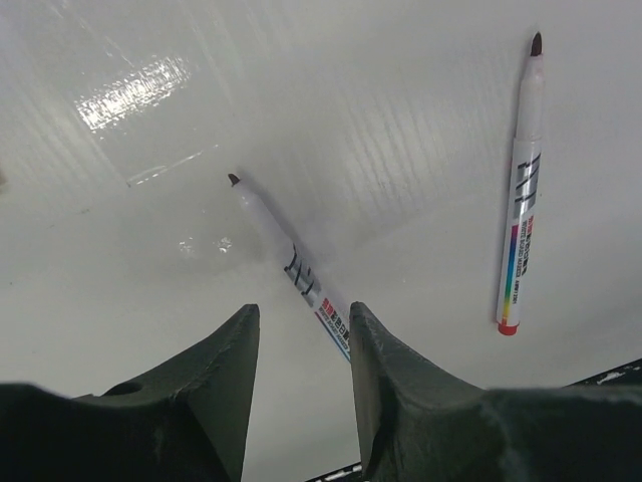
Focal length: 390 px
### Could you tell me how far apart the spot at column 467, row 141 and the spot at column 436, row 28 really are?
4.2 centimeters

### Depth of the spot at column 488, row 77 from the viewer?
14.0 centimeters

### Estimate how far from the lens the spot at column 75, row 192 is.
14.2 centimeters

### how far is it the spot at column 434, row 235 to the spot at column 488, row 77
6.5 centimeters

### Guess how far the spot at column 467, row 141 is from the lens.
15.1 centimeters

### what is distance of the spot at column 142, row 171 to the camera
14.2 centimeters

